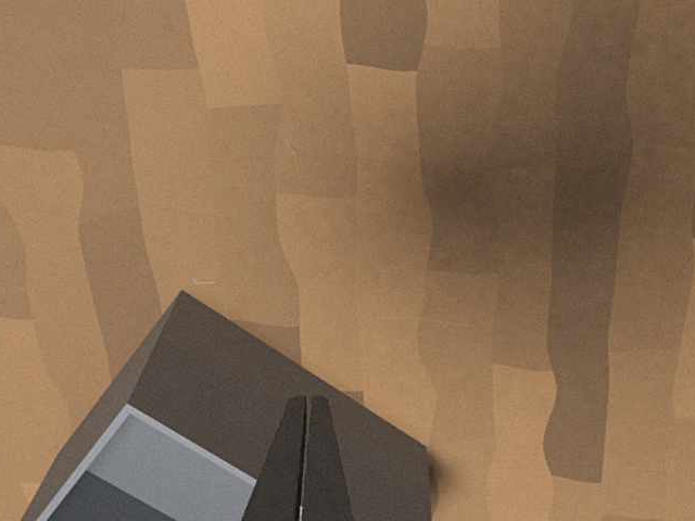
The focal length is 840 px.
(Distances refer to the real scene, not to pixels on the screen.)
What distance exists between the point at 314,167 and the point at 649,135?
14.0 centimetres

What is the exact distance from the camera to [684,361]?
15.36 inches

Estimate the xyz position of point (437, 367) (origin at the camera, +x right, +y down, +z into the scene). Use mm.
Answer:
(42, 50, 396)

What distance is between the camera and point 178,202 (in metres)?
0.366

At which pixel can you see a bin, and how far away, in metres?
(225, 422), 0.329 metres

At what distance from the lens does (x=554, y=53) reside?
333mm

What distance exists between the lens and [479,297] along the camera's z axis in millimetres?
380

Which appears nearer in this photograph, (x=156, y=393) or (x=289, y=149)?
(x=156, y=393)

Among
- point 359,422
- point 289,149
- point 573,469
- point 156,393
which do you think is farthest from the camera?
point 573,469

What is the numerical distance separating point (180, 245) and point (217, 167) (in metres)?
0.041

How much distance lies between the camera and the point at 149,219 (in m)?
0.370

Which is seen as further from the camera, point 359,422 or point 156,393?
point 359,422

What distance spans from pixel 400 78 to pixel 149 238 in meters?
0.130

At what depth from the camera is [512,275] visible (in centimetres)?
37.5

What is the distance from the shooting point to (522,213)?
36.2cm

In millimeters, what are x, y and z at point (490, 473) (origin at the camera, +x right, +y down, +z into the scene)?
(72, 107, 421)

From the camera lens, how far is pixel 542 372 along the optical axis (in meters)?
0.396

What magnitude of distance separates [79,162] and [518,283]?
197 mm
